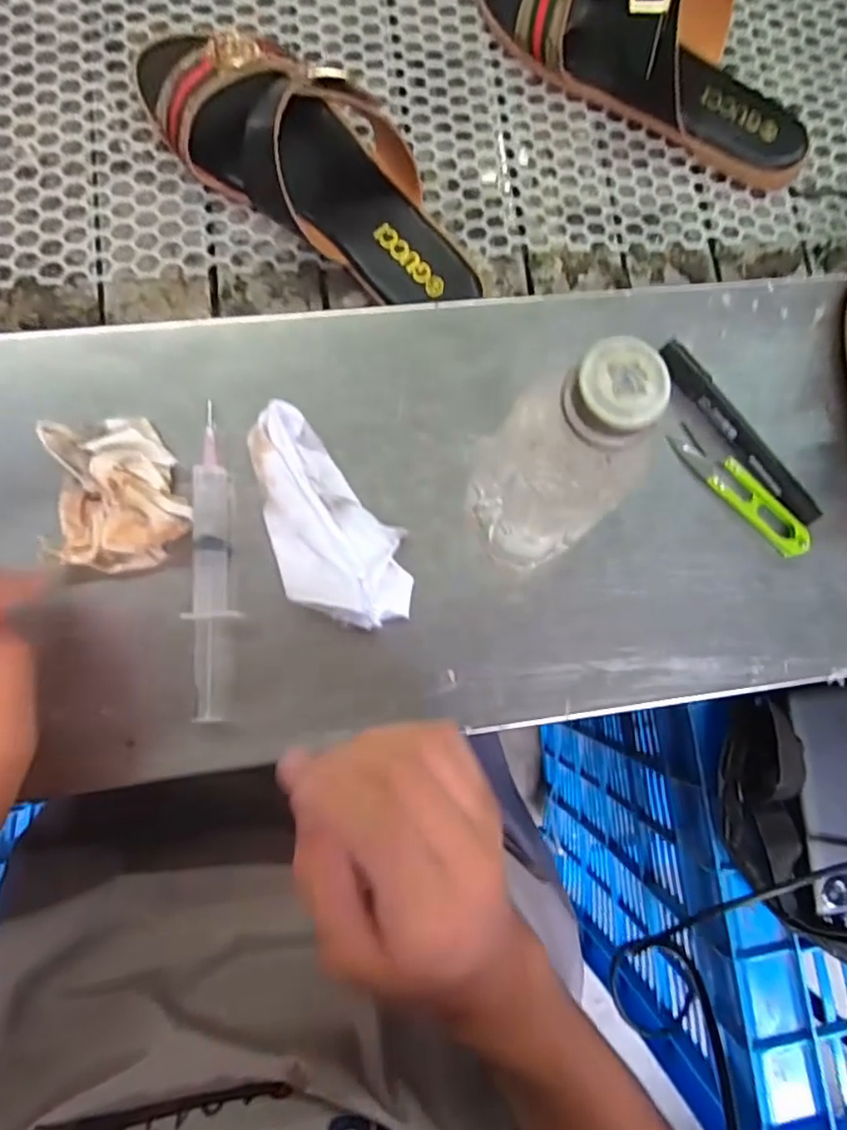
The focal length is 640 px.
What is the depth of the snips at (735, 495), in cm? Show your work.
Opposite edges: (676, 435), (805, 554)
Actual span ≈ 10.4 cm
Apparent span = √((805 − 676)² + (554 − 435)²) = 176 px
Depth = focal length × actual span / apparent span = 640 × 10.4 / 176 = 37.8 cm
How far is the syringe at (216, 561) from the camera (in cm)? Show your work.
Opposite edges: (212, 403), (196, 722)
Actual span ≈ 16.7 cm
Apparent span = √((212 − 196)² + (722 − 403)²) = 319 px
Depth = focal length × actual span / apparent span = 640 × 16.7 / 319 = 33.5 cm
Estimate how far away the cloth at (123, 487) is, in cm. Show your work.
Opposite edges: (116, 418), (116, 576)
Actual span ≈ 8.0 cm
Apparent span = 576 − 418 = 158 px
Depth = focal length × actual span / apparent span = 640 × 8.0 / 158 = 32.4 cm
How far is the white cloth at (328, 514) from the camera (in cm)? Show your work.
Opposite edges: (292, 404), (357, 627)
Actual span ≈ 12.5 cm
Apparent span = √((357 − 292)² + (627 − 404)²) = 232 px
Depth = focal length × actual span / apparent span = 640 × 12.5 / 232 = 34.5 cm
